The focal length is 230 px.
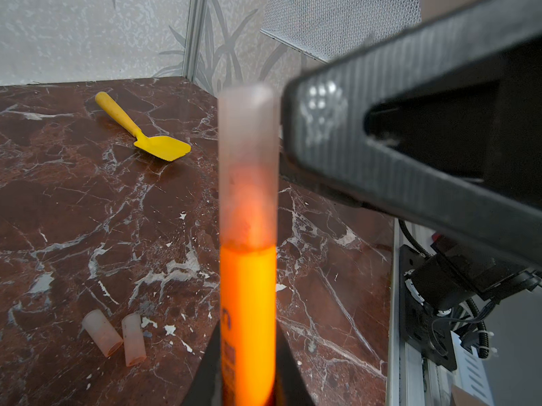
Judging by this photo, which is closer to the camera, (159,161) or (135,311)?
(135,311)

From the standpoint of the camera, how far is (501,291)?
294 millimetres

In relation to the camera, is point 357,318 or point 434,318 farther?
point 434,318

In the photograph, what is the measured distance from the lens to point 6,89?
0.344m

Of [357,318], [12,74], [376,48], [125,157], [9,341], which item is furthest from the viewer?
[12,74]

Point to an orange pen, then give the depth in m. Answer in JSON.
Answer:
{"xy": [247, 316], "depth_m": 0.054}

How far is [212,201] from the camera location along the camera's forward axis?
358 mm

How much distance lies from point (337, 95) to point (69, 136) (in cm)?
44.3

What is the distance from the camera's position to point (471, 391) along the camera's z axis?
30.5 centimetres

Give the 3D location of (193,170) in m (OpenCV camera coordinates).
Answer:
(-0.138, -0.054, 0.394)

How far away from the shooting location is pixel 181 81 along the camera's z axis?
2.160 feet

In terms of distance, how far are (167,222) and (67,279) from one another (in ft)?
0.389

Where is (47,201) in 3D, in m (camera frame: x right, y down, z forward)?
(-0.266, -0.002, 0.246)

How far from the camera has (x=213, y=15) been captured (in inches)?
25.58

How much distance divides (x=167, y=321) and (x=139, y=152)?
10.72 inches

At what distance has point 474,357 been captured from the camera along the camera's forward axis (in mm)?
345

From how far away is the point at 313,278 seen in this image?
1.089ft

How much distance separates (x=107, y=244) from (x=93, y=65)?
1.578 feet

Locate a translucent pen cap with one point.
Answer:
(247, 158)
